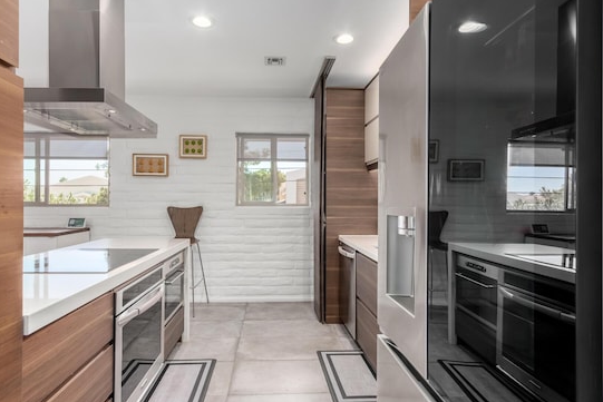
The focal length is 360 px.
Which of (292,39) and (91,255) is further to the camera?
(292,39)

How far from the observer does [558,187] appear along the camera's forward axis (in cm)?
46

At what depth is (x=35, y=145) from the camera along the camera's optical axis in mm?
4162

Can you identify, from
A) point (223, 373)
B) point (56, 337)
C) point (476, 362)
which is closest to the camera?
point (476, 362)

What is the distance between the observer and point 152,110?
4.18m

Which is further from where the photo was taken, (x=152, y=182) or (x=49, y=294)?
(x=152, y=182)

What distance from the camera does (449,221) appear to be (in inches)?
29.4

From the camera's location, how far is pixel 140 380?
197cm

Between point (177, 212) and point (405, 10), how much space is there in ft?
10.1

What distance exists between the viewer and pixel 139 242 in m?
2.78

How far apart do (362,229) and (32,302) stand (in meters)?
2.96

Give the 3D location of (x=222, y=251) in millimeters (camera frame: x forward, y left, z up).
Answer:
(4272, 944, -595)

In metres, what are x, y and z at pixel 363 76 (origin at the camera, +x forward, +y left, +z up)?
(3.46, -0.59, 1.19)

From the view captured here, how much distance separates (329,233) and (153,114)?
2487 millimetres

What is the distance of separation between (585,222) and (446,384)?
1.69 ft

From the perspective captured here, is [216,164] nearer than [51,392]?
No

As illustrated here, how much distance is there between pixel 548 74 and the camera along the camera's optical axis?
1.57 feet

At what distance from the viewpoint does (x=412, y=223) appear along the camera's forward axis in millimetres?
952

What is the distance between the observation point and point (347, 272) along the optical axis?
130 inches

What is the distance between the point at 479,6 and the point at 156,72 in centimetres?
336

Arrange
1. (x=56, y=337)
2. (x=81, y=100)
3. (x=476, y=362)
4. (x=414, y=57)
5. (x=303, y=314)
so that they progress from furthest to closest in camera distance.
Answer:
(x=303, y=314) > (x=81, y=100) > (x=56, y=337) > (x=414, y=57) > (x=476, y=362)

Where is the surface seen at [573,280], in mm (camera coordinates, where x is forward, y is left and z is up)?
(442, -323, -94)

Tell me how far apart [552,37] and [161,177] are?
422 cm
